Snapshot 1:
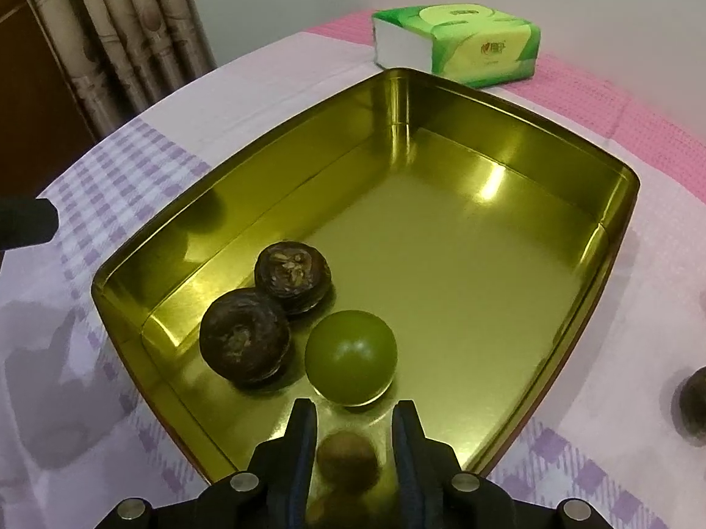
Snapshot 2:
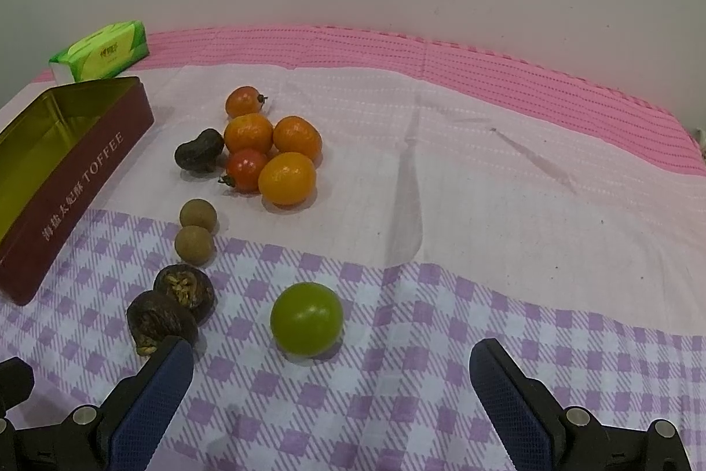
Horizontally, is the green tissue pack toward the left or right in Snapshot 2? left
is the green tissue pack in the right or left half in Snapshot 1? right
